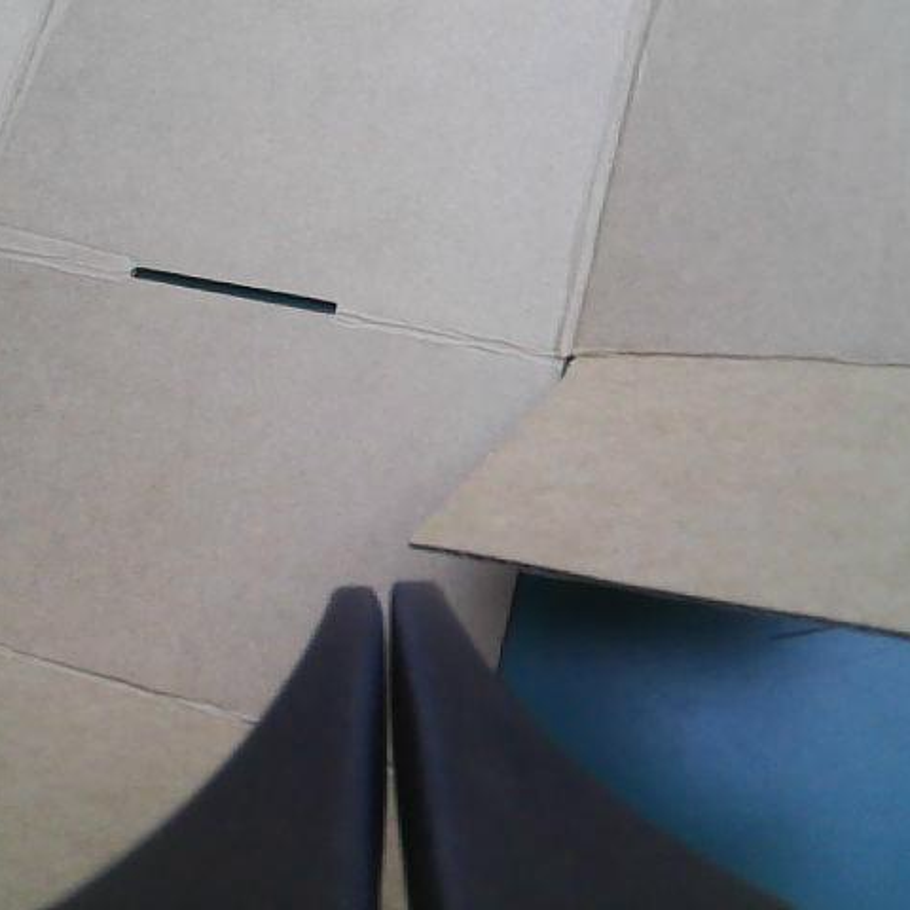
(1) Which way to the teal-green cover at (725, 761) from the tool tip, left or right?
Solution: Right.
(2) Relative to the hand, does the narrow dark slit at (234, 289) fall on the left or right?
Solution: Left.
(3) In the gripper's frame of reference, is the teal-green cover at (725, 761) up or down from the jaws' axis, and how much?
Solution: Down: 6.0 cm.
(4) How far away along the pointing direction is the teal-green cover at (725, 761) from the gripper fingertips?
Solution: Roughly 4.9 cm.
